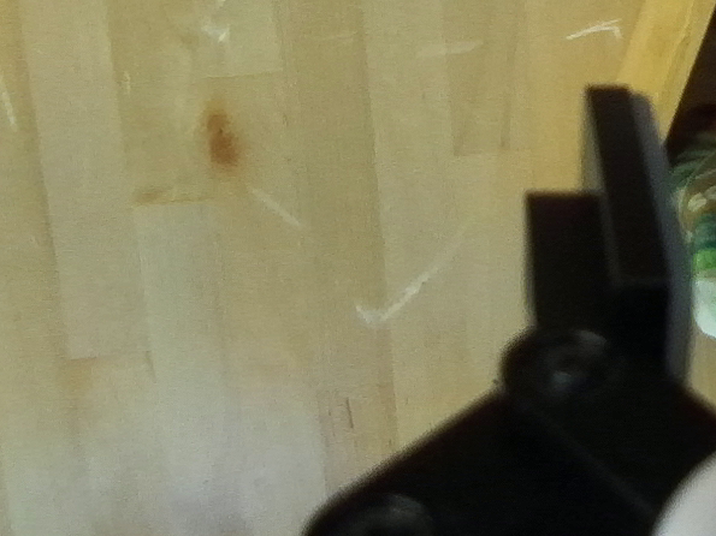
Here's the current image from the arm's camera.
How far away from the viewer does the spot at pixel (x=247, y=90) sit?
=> Approximately 436 mm.
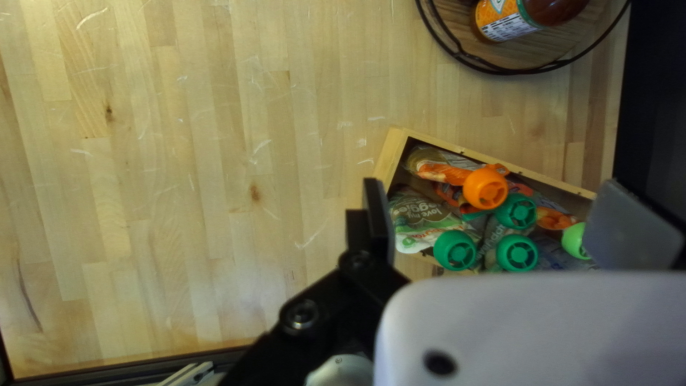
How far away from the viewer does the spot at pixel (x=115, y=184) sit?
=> Approximately 413 mm.
